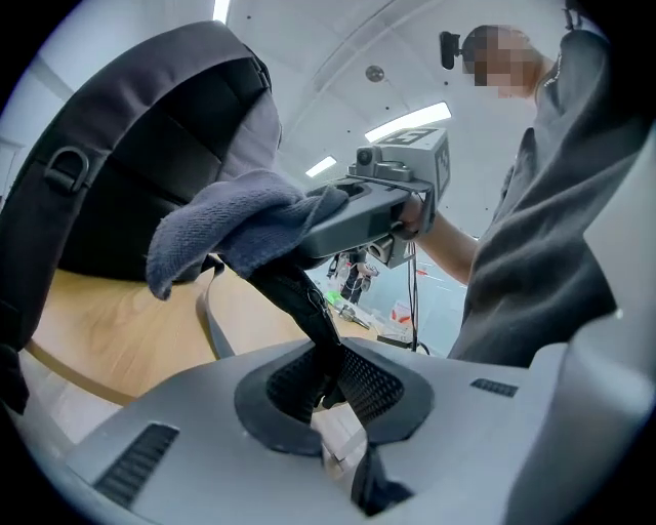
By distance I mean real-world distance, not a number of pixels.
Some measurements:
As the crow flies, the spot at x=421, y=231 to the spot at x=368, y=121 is 137.2 in.
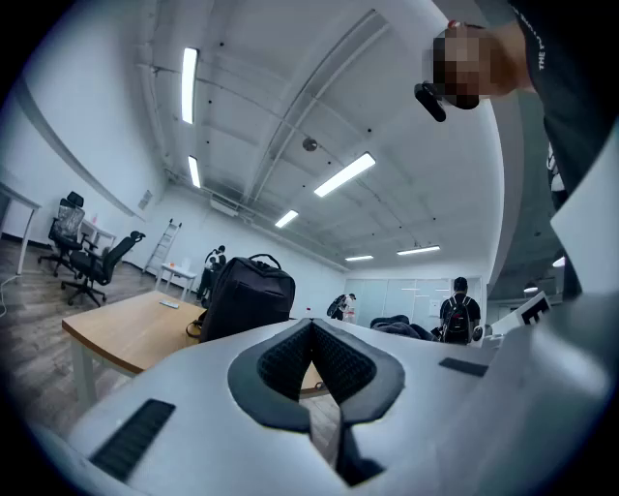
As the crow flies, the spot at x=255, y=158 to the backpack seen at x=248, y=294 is 127.6 in.
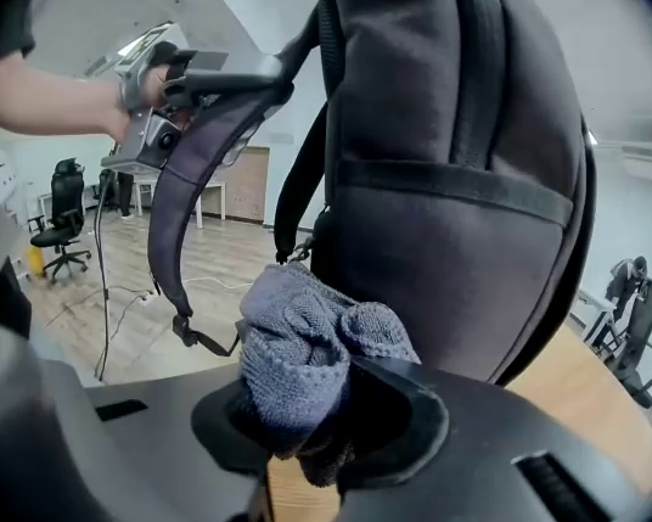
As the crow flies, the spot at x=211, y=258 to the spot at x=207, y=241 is 22.5 in.
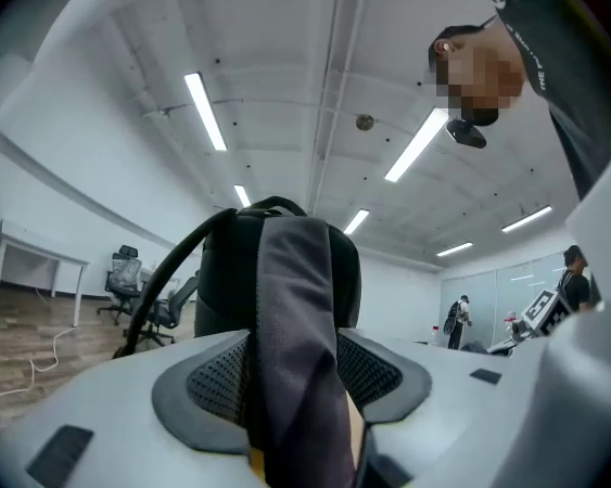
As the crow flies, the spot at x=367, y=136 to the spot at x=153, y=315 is 152.3 in.
